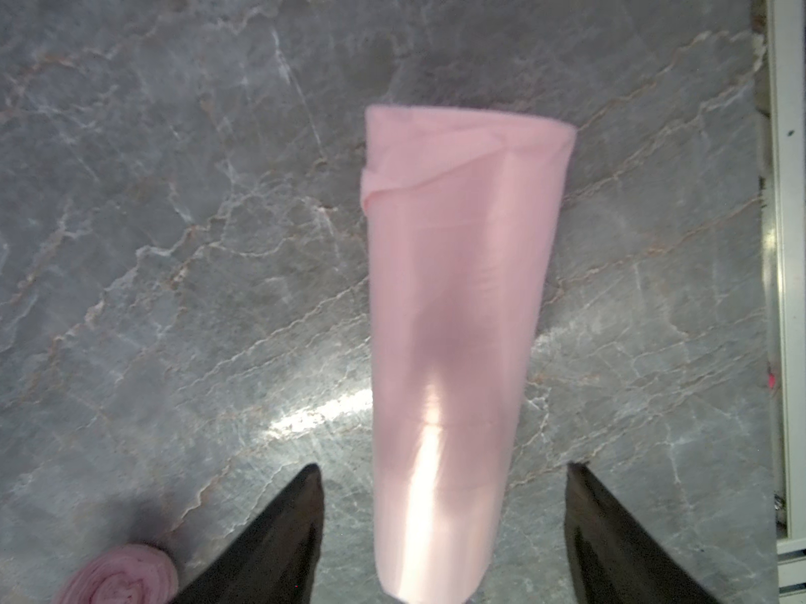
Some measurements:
What depth would a depth sensor at the camera report for the pink roll near x=131, y=575? (in cm) Answer in a sentence. Answer: The camera is 15.4 centimetres from the pink roll near x=131, y=575.
Where do I need to move, side to side and up and down, to be pointing at the pink roll near x=131, y=575? (in cm) Answer in a sentence. Answer: You'd go 14.1 centimetres left and 8.7 centimetres down.
